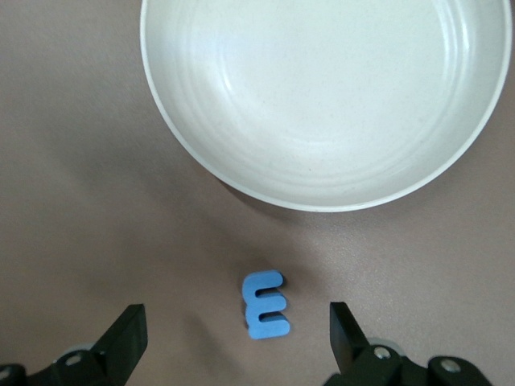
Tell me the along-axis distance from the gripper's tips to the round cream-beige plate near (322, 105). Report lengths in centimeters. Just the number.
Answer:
3.3
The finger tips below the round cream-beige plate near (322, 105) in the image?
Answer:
yes
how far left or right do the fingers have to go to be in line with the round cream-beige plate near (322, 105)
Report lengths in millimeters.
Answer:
48 right
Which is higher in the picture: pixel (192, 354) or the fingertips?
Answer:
the fingertips
